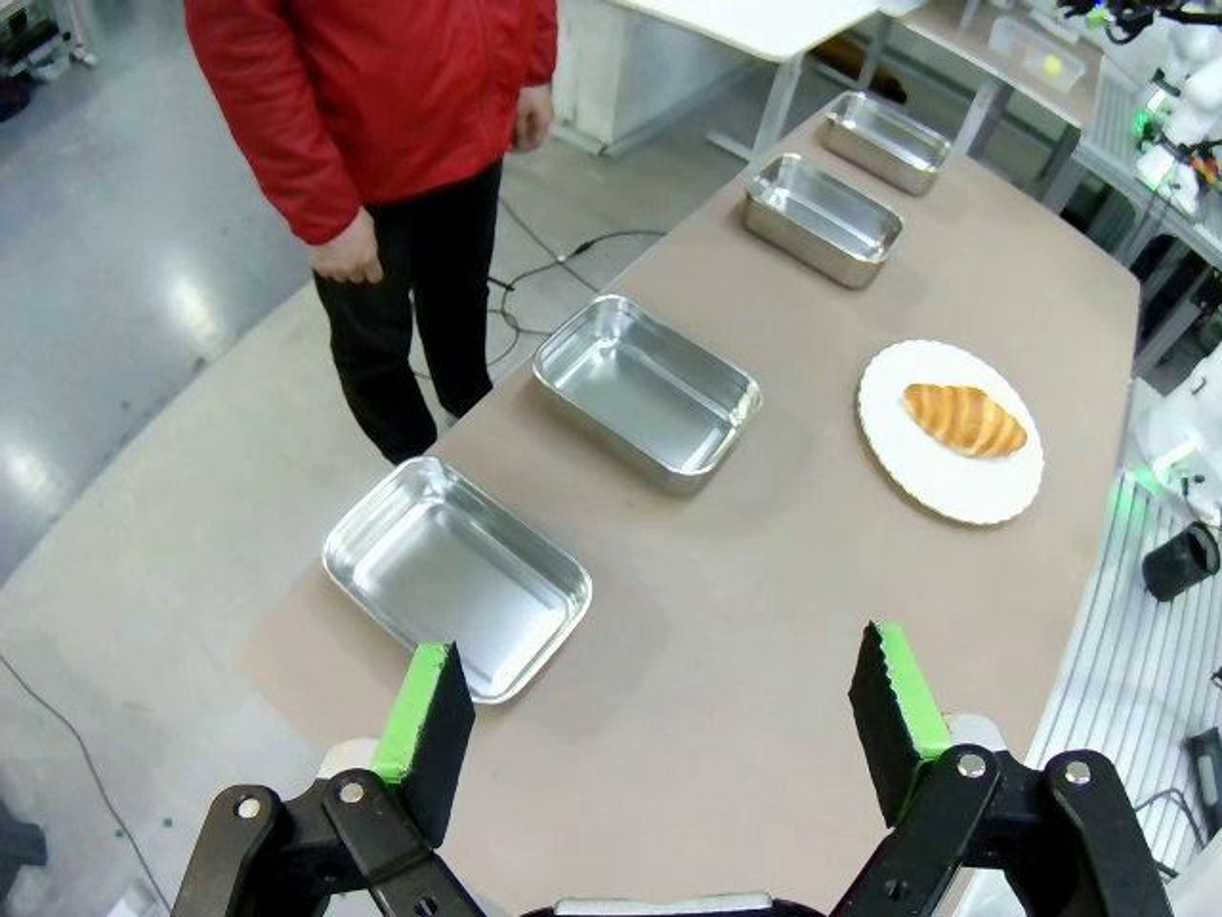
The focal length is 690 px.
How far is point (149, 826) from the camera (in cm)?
110.1
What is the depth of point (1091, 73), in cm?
161.0
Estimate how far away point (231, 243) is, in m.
1.92
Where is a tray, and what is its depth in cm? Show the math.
Position in the image: (430, 554)
Edge pixels: (404, 642), (506, 511)
Size in pixels = √((506 - 404)² + (642 - 511)²) = 166 px
Real size ≈ 12.8 cm
Distance from the camera = focal length · real size / size in pixels = 690 · 12.8 / 166 = 53.2 cm
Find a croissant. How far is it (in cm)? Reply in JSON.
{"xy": [957, 415], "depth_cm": 63.8}
